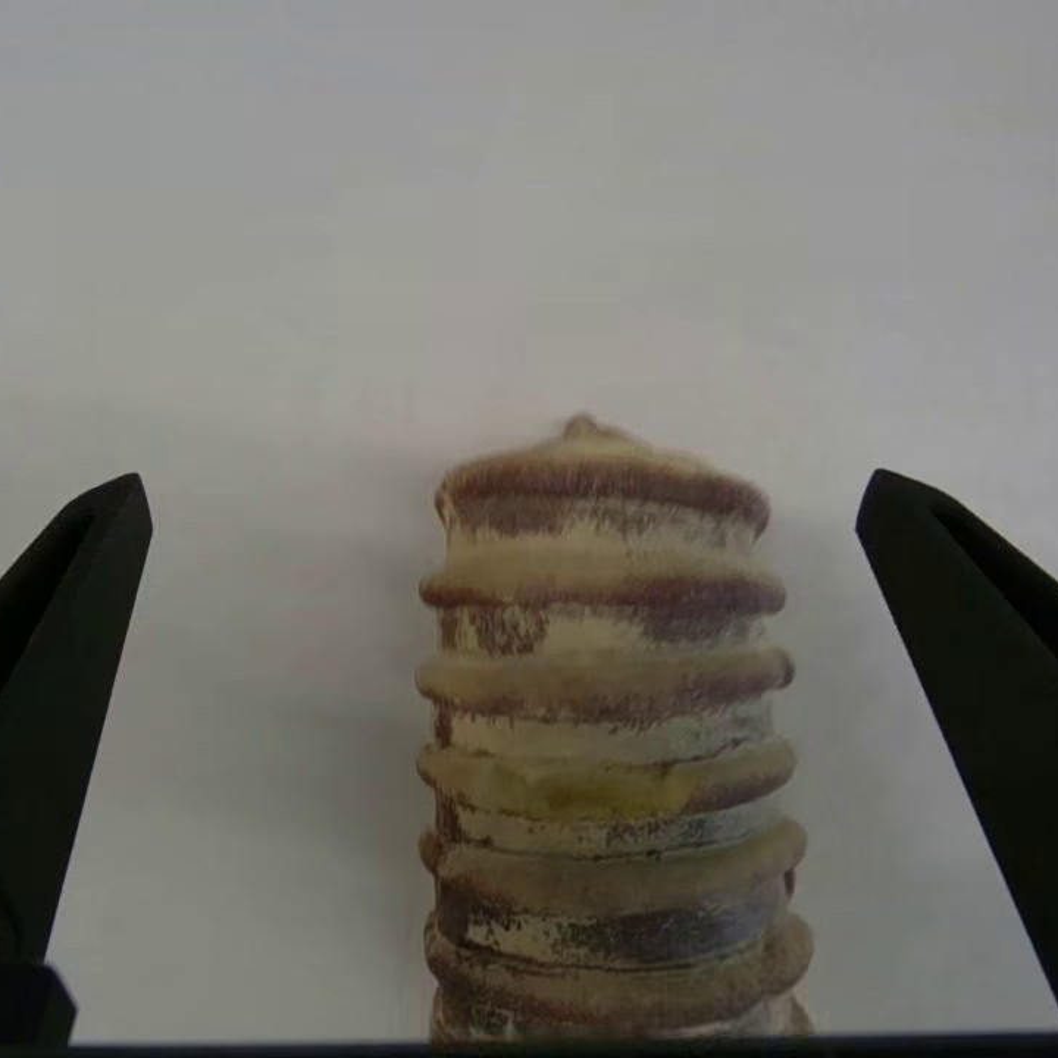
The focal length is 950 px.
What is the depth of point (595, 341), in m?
0.192
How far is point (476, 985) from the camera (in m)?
0.165
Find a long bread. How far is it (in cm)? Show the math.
Position in the image: (601, 735)
Endpoints: (429, 734), (772, 722)
Size in pixels = sqrt((772 - 429)^2 + (734 - 722)^2) = 343 px
Real size ≈ 5.8 cm
Distance from the camera = focal length * real size / size in pixels = 950 * 5.8 / 343 = 16.1 cm
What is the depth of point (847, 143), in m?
0.182
